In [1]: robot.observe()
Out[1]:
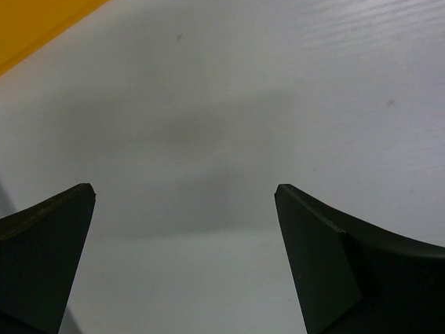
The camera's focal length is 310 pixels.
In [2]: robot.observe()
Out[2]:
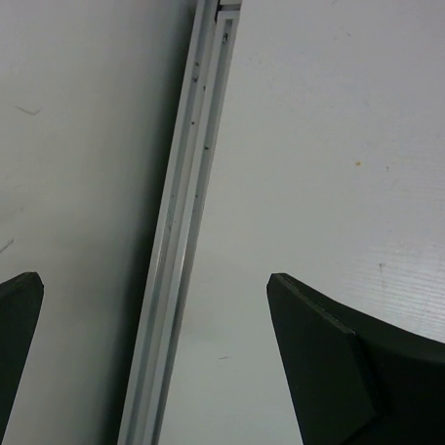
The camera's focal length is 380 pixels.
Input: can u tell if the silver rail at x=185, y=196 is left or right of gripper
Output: Right
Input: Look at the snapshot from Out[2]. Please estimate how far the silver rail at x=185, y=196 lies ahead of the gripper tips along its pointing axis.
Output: 24.2 cm
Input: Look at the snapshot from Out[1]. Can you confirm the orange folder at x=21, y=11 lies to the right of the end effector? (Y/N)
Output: N
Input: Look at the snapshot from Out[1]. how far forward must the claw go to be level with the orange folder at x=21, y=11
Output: 11.1 cm
